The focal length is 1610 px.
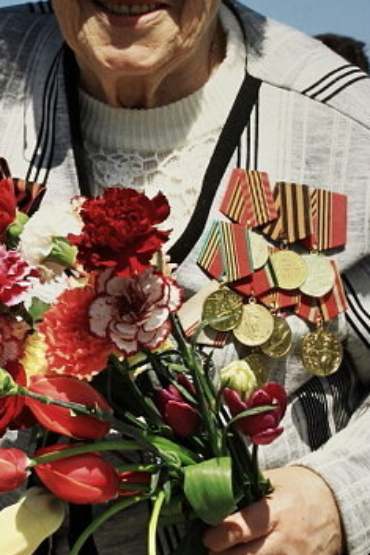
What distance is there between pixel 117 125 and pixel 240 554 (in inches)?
25.6

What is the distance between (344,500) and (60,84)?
73 cm

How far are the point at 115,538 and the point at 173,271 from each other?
36cm

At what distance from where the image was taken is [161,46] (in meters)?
2.17

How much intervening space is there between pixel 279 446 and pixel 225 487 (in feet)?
0.86

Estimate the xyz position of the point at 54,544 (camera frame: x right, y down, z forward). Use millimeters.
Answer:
(-171, 350, 2108)

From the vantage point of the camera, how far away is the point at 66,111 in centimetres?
230

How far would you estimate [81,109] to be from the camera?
2.32 meters

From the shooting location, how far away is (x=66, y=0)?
87.0 inches

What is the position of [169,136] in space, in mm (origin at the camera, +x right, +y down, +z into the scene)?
(-22, -197, 2252)

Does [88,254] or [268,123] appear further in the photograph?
[268,123]

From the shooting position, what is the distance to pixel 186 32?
2.18m

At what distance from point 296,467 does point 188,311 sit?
0.80 feet

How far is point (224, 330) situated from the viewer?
2077 mm

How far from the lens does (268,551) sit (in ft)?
6.48

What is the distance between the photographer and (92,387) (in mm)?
1943

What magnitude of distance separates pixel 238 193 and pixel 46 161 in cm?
29

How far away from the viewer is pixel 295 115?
224cm

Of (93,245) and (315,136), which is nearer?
(93,245)

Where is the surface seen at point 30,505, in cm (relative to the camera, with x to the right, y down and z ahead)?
(-19, 28, 196)
